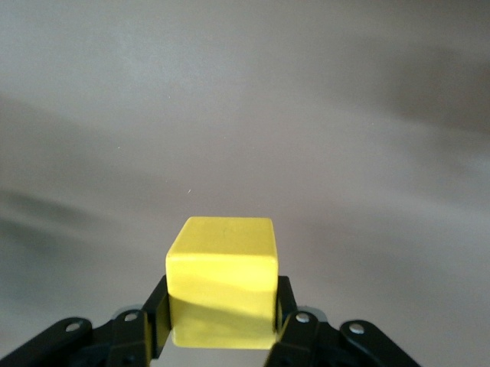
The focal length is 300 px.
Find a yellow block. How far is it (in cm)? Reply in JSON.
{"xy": [222, 259], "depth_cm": 13.2}
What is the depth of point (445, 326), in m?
0.46
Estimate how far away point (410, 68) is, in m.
0.40
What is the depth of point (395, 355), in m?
0.09
